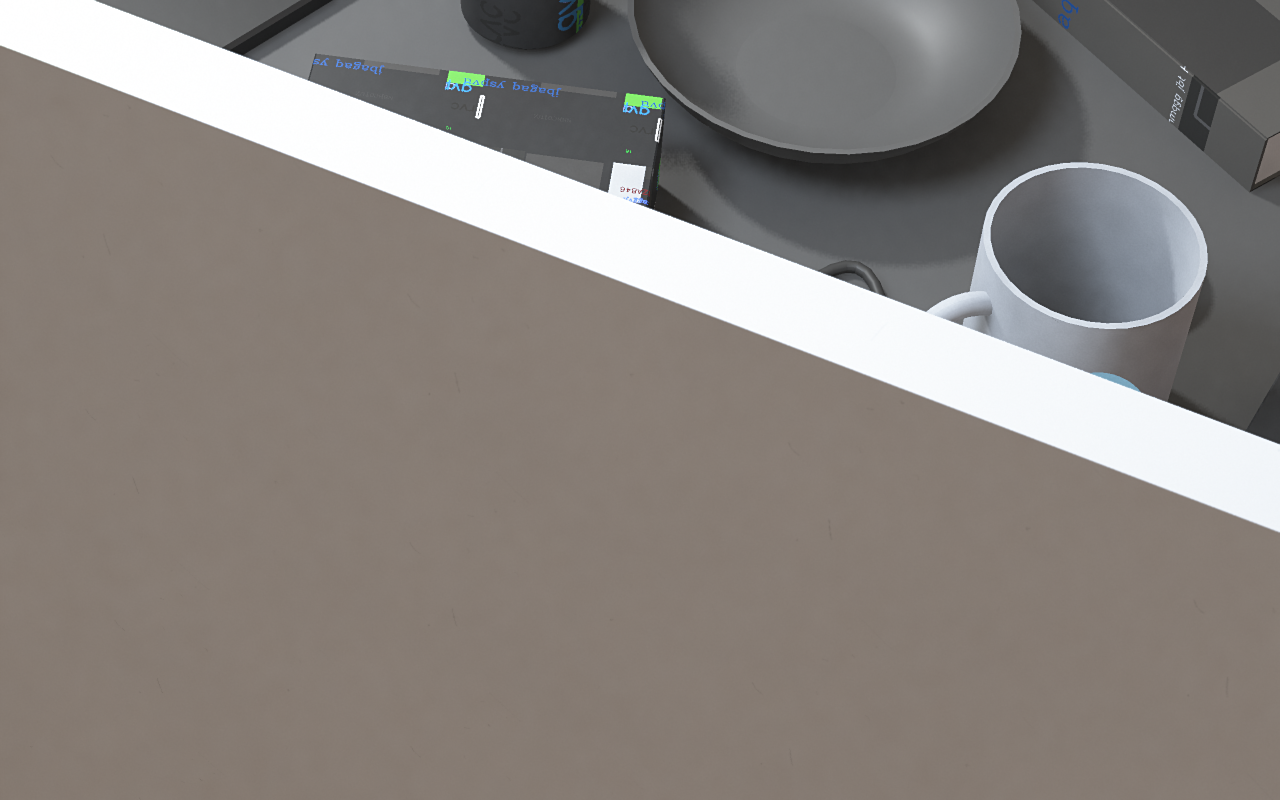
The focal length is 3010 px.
- Which has the larger depth value, the bowl at x=829, y=69 or pixel x=1128, y=334?
= bowl at x=829, y=69
- the depth at pixel x=665, y=58 in m? Digits only.
= 1.39
- How far off is pixel x=993, y=687 from whoever took this picture in m? Digits only.
= 0.63
- What distance is pixel x=401, y=122 from the camera at in m? Digits only.
= 0.61
- Work out how far the bowl at x=829, y=69 is from pixel x=665, y=58. Give it in m. Digits only.
= 0.08
- is pixel x=987, y=314 closer than 0.9 m to the camera
(Y/N)
= N.
